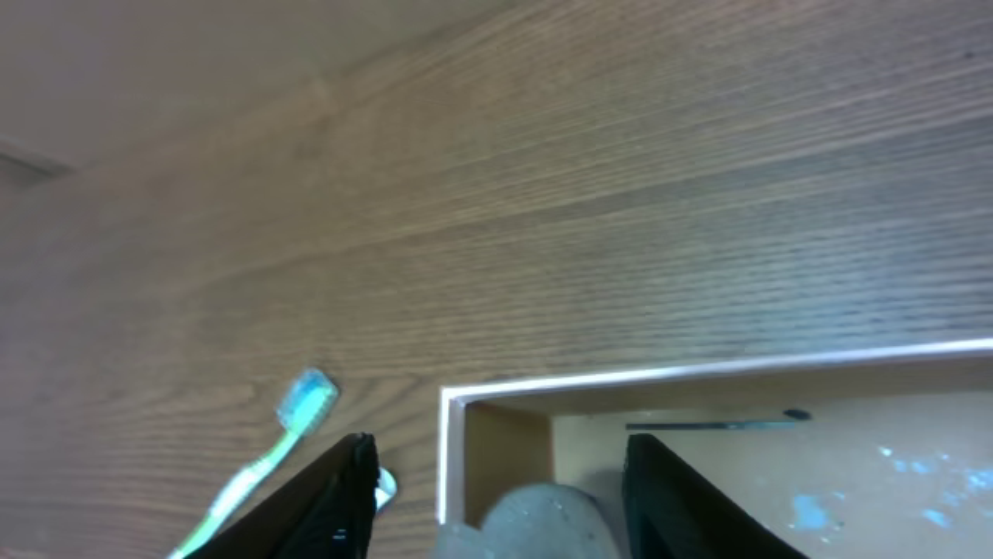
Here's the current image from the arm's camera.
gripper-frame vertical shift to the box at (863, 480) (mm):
down by 74
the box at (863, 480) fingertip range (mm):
170
